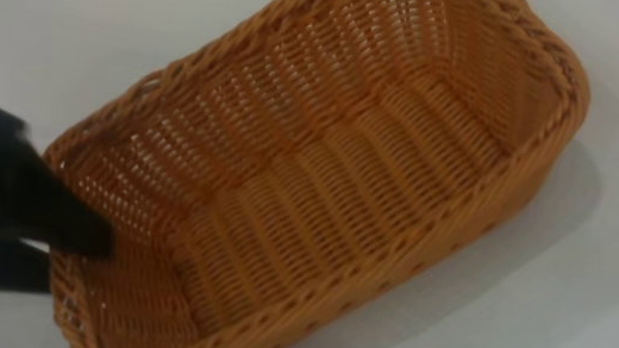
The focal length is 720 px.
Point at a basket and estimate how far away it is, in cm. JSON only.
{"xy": [320, 190], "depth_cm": 45.2}
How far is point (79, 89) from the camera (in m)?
0.576
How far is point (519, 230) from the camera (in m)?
0.411
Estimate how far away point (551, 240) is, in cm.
40.2
